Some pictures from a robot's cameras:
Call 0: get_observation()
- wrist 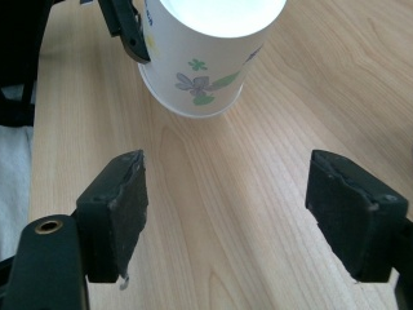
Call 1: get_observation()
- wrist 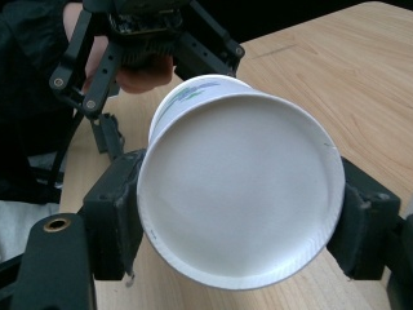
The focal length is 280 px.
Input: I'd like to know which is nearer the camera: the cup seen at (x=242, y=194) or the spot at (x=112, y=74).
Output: The cup seen at (x=242, y=194)
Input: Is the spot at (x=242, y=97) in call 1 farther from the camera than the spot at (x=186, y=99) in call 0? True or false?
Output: False
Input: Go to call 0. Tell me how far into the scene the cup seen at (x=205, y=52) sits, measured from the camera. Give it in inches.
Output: Around 4.6 in
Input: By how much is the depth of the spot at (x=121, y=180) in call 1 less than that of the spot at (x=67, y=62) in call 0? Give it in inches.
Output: 10.2 in
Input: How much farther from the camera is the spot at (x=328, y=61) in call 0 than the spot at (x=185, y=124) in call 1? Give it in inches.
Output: 7.3 in
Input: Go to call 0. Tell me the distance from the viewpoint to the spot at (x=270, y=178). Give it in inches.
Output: Around 8.0 in
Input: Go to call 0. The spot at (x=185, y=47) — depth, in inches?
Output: Around 4.7 in
